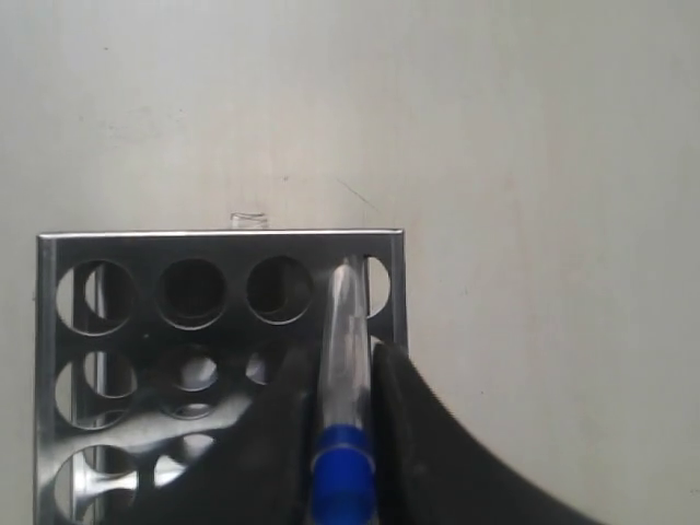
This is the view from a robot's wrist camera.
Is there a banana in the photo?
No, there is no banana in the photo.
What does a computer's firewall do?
A firewall controls network traffic and blocks connections that aren't allowed.
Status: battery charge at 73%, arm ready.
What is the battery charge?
The battery charge is 73%.
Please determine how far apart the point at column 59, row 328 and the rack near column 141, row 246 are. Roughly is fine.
3 centimeters
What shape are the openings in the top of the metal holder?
Round, like circles.
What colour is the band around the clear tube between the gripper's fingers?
The band is bright blue.
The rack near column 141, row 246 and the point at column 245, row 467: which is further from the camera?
The rack near column 141, row 246
